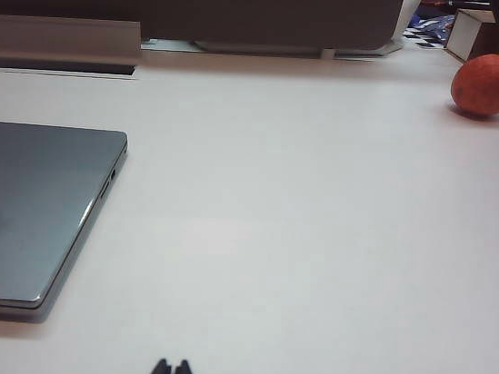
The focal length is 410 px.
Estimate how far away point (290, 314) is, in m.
0.268
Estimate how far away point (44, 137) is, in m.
0.403
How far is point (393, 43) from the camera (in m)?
0.803
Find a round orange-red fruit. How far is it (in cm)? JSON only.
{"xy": [476, 84], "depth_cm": 51.8}
